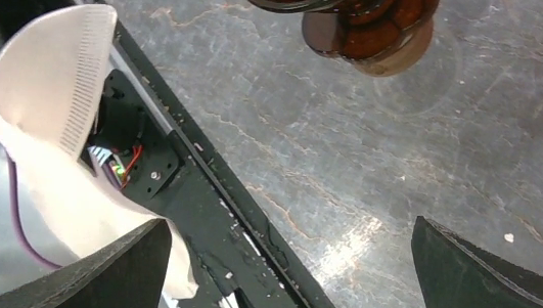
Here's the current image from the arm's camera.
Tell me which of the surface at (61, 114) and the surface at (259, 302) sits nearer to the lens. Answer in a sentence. The surface at (61, 114) is nearer the lens.
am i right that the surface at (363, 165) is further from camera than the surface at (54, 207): yes
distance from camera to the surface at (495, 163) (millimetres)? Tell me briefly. 346 millimetres from the camera.
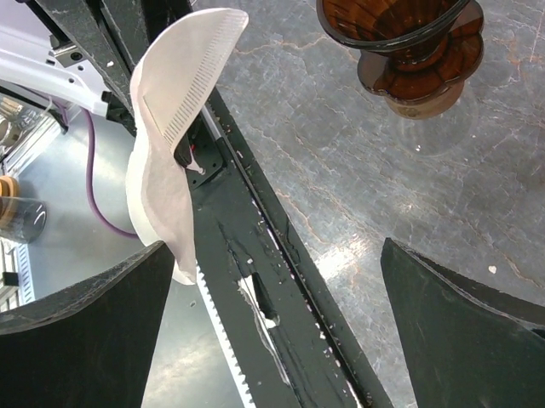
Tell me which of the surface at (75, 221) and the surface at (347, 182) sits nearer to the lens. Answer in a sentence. The surface at (347, 182) is nearer the lens.
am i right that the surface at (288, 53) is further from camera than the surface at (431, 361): yes
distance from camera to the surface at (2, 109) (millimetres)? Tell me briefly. 797 millimetres from the camera.
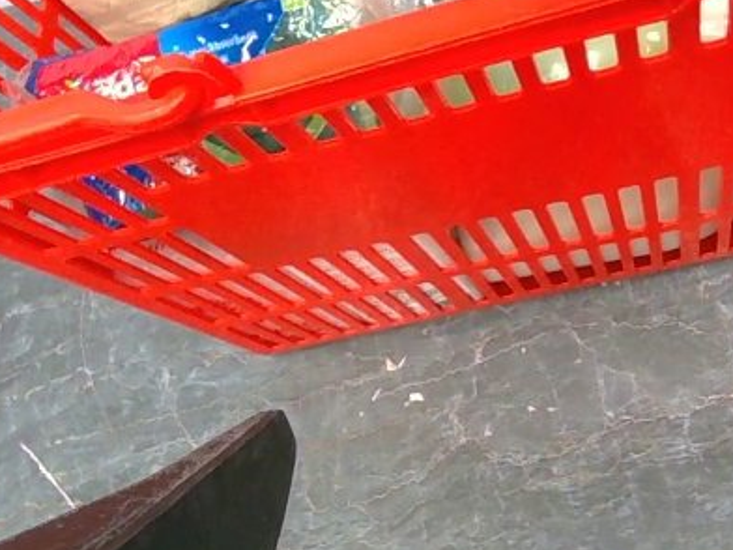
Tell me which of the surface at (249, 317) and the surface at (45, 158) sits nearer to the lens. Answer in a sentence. The surface at (45, 158) is nearer the lens.
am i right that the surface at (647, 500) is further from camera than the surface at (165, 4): no
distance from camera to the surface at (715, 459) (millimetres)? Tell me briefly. 353 millimetres from the camera.
